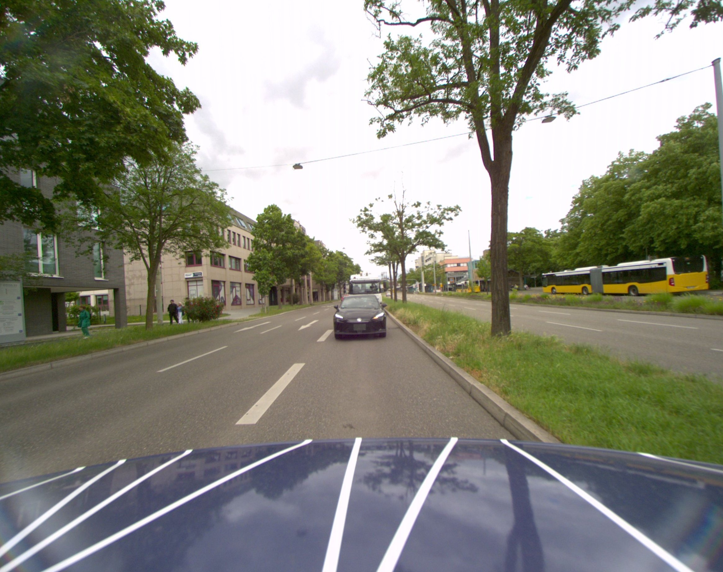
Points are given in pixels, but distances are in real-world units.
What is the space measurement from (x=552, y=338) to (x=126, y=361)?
13.2 meters

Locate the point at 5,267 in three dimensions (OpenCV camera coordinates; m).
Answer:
(-14.59, -0.74, 11.44)

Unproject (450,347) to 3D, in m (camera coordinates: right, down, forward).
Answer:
(2.12, 1.48, 6.75)

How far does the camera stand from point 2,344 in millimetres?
11014

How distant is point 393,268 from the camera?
36.1m

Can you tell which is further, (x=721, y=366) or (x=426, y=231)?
(x=426, y=231)

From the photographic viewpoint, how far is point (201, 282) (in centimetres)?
3118

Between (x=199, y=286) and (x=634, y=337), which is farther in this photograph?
(x=199, y=286)

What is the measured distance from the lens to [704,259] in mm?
24688

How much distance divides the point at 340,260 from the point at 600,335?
63.4 meters

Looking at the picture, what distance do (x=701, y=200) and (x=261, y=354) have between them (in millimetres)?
34917

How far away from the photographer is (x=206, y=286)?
30660 millimetres

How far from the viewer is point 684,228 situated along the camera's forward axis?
22.5 m

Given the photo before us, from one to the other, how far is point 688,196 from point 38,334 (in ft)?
156

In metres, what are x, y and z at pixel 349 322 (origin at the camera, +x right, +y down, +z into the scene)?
(-0.41, 1.19, 9.13)

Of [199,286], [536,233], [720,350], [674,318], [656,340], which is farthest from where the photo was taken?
[536,233]

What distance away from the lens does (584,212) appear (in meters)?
37.9

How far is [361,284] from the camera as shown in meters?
19.3

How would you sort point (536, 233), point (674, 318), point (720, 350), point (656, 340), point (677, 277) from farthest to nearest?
point (536, 233)
point (677, 277)
point (674, 318)
point (656, 340)
point (720, 350)

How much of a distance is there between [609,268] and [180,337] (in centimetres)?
3888

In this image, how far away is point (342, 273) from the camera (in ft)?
224

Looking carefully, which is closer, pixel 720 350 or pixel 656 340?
pixel 720 350

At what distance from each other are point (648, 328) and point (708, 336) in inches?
76.0
